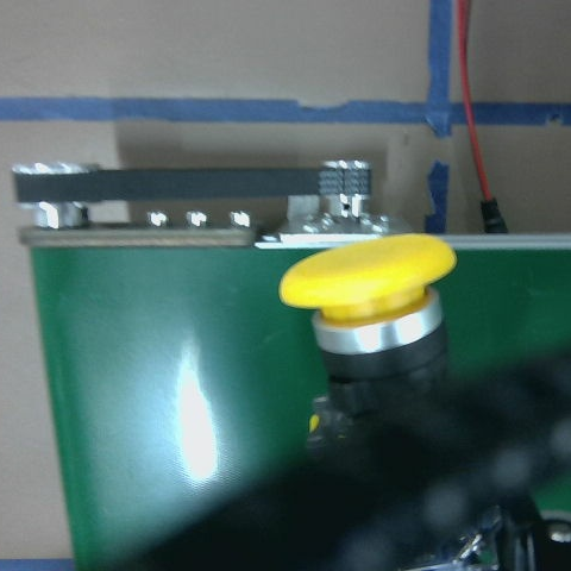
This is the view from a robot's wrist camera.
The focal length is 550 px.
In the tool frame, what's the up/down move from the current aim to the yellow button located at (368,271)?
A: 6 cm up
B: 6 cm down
A
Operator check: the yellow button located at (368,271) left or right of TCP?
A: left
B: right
A
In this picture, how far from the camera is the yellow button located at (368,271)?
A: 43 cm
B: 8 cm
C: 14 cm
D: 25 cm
C
